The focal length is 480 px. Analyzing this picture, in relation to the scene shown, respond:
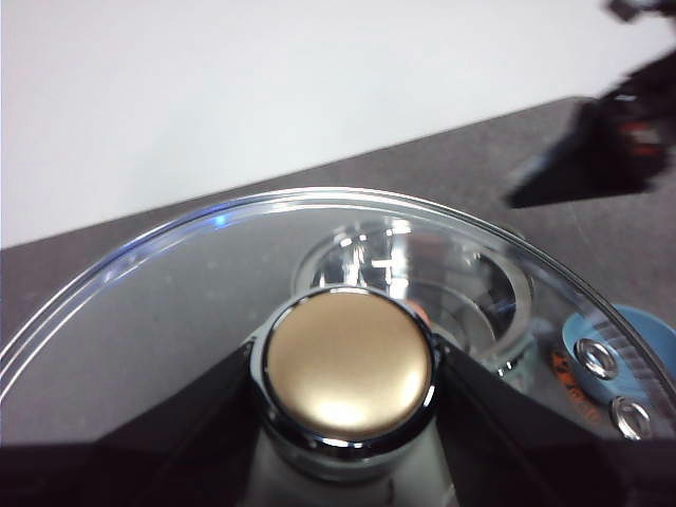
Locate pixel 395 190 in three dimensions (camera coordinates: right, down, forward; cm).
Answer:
(8.7, -11.2, 84.4)

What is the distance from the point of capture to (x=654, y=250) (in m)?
0.680

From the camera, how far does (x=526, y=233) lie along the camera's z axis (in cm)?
72.8

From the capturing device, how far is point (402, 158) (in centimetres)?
93.3

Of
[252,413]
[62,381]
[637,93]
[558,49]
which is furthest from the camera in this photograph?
[558,49]

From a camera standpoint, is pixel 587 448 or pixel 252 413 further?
pixel 252 413

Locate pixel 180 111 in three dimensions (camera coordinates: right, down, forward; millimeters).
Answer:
(-270, -233, 785)

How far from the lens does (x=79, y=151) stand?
751mm

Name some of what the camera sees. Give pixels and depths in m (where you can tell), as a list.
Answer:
- steamer (423, 286): 0.192 m
- glass lid (191, 306)
- plate (648, 336)

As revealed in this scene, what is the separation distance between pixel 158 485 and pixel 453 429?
61mm

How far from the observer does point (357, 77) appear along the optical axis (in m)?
0.888

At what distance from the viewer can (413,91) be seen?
955mm

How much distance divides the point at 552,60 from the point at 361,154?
0.490 m

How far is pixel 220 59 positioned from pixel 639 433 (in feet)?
2.549

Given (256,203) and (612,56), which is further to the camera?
(612,56)

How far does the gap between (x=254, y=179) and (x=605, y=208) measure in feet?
2.004

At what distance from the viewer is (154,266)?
0.184 m

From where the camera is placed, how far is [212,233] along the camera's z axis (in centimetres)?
19.5
